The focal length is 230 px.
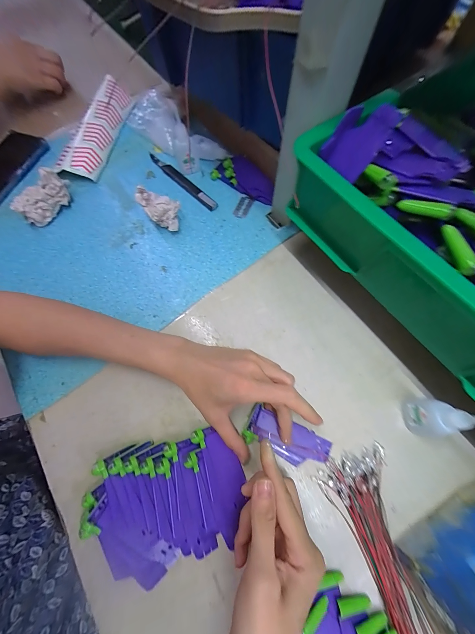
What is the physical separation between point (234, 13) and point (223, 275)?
0.225m

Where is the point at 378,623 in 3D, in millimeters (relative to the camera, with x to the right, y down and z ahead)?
(121, 262, 199)

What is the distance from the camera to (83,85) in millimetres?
518

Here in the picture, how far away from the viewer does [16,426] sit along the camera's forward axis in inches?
15.26

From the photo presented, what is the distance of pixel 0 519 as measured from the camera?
253 millimetres

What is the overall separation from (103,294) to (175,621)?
34.4cm

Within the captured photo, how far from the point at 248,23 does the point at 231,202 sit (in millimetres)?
187

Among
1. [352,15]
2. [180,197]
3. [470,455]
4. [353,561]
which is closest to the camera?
[352,15]

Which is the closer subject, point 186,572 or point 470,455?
point 186,572

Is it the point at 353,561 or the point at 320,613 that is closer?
the point at 320,613

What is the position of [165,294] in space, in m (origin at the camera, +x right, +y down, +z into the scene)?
(-0.097, -0.031, 0.315)

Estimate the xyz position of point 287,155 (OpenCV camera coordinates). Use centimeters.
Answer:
(5.9, -18.9, 27.3)

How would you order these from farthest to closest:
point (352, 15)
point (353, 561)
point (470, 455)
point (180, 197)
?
point (180, 197) > point (470, 455) > point (353, 561) > point (352, 15)

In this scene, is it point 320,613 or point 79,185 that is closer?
point 320,613

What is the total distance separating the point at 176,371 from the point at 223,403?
0.058 metres

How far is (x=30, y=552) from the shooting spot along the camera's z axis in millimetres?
266

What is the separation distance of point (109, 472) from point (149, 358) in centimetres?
11.4

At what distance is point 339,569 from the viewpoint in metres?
0.216

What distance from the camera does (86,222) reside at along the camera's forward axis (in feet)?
1.182

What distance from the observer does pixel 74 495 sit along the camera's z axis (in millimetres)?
240

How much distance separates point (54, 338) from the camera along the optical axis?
246 mm

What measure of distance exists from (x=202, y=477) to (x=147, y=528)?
0.206ft

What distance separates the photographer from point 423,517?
0.227 metres
